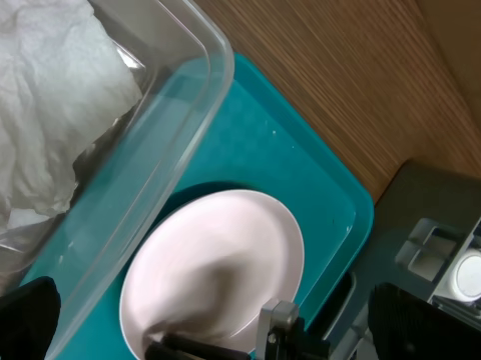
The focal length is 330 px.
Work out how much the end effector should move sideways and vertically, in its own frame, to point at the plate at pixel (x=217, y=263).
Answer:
0.3 cm right; 13.6 cm down.
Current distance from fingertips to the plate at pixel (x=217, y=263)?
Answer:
Roughly 22.0 cm.
